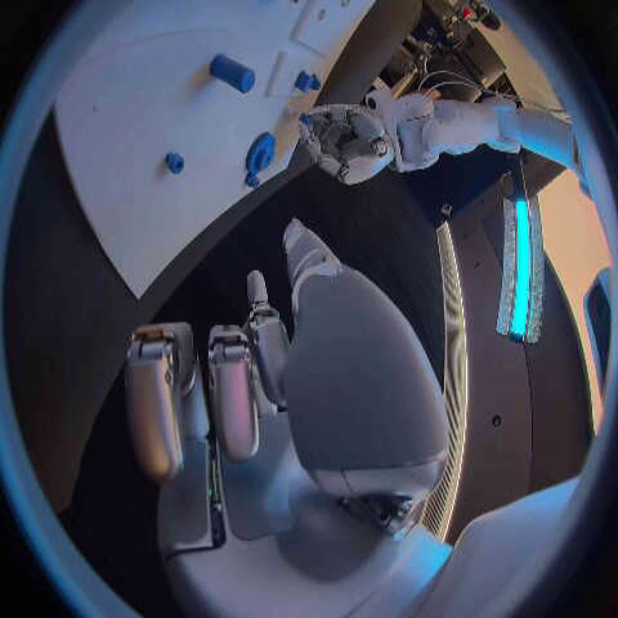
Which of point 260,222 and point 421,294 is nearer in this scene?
point 260,222

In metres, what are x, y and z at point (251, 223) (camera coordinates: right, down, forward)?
(-0.129, -0.165, 0.393)

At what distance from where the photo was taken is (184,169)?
13.0 centimetres

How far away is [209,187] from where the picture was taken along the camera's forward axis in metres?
0.188

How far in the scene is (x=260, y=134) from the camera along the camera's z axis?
20.5 centimetres

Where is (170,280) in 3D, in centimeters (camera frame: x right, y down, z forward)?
(-22.2, -3.7, 23.5)

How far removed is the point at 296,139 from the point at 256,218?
0.180 m

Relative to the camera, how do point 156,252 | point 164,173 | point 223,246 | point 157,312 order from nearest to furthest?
point 164,173, point 156,252, point 157,312, point 223,246

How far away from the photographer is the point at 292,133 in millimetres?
280

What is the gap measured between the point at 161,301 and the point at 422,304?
198.1cm

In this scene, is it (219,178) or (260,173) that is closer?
(219,178)

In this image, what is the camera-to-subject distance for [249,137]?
187 millimetres

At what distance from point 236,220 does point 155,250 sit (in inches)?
8.93

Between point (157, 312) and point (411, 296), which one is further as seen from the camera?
point (411, 296)

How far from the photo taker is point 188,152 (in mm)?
122

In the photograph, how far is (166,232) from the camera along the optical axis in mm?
161

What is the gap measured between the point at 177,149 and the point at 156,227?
7.1 centimetres

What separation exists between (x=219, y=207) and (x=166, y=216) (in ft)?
0.352

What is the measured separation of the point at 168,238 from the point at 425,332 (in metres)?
1.943

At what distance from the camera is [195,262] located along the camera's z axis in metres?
0.288

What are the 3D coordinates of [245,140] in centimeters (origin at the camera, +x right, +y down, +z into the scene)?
(-8.1, -18.3, 18.7)

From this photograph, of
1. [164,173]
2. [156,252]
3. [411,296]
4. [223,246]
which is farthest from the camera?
[411,296]

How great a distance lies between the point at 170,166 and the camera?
100 mm
